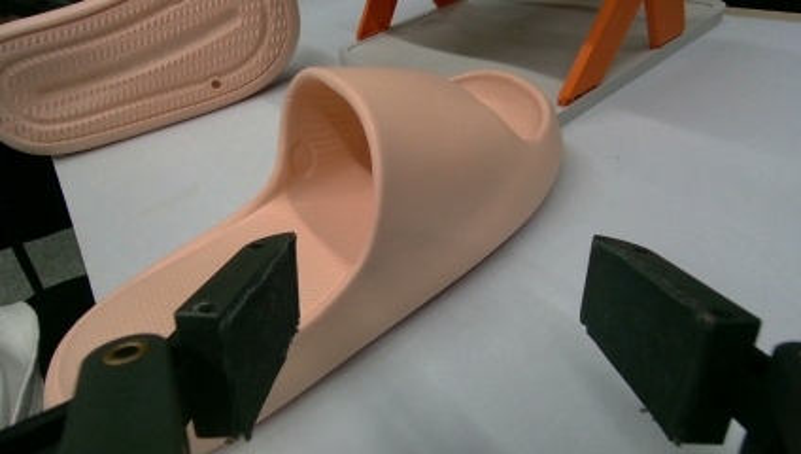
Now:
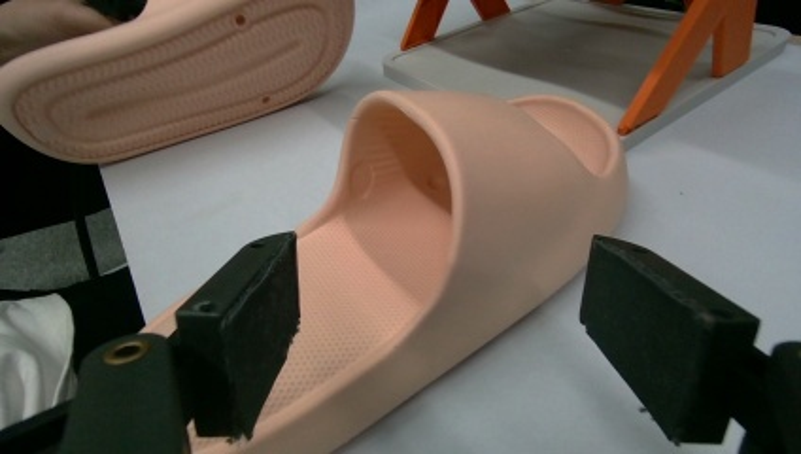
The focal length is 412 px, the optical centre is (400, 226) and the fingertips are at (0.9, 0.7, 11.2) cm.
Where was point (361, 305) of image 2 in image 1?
[300, 274]
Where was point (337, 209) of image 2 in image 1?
[279, 188]
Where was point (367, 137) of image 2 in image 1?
[304, 116]
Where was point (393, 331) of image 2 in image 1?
[326, 294]
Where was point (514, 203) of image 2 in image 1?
[438, 168]
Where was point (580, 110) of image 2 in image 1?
[516, 82]
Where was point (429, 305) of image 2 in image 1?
[358, 265]
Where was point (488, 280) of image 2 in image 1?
[417, 241]
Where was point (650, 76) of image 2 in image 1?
[584, 47]
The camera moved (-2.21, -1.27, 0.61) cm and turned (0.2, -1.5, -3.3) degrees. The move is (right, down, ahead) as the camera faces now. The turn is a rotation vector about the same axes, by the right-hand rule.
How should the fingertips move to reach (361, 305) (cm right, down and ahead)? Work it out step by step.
In image 1: (300, 274)
Lens distortion: small
Corrected for the turn = (300, 274) rotated by (-0.2, 1.5, 3.3) degrees = (309, 270)
Shift in x = 309 - 361 = -52 px
Pixels from centre = 309 - 400 = -91 px
Depth = (focal length · move right - pixels from centre · move ahead) / shift = (412 · (-2.21) - (-91) · 0.61) / (-52) = (-910.52 - (-55.51)) / (-52) = -855.01 / (-52) = 16.4 cm
Right of the camera = (x - centre x) · depth / focal length = (361 - 400) · 16.4 / 412 = -1.6 cm
Down from the camera = (y - centre y) · depth / focal length = (305 - 226) · 16.4 / 412 = 3.1 cm
From the fingertips = (right, down, depth) - fingertips = (-1.6, 3.1, 16.4) - (0.9, 0.7, 11.2) = (-2.5, 2.4, 5.2) cm
Would closing now pinch that exact spot? no
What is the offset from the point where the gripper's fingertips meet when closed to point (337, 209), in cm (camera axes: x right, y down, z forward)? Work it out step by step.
In image 1: (279, 188)
Lens distortion: small
Corrected for the turn = (279, 188) rotated by (-0.2, 1.5, 3.3) degrees = (293, 183)
Shift in x = 293 - 337 = -44 px
Pixels from centre = 293 - 400 = -107 px
Depth = (focal length · move right - pixels from centre · move ahead) / shift = (412 · (-2.21) - (-107) · 0.61) / (-44) = (-910.52 - (-65.27)) / (-44) = -845.25 / (-44) = 19.2 cm
Right of the camera = (x - centre x) · depth / focal length = (337 - 400) · 19.2 / 412 = -2.9 cm
Down from the camera = (y - centre y) · depth / focal length = (209 - 226) · 19.2 / 412 = -0.8 cm
From the fingertips = (right, down, depth) - fingertips = (-2.9, -0.8, 19.2) - (0.9, 0.7, 11.2) = (-3.8, -1.5, 8.0) cm
Would closing now pinch that exact spot? no
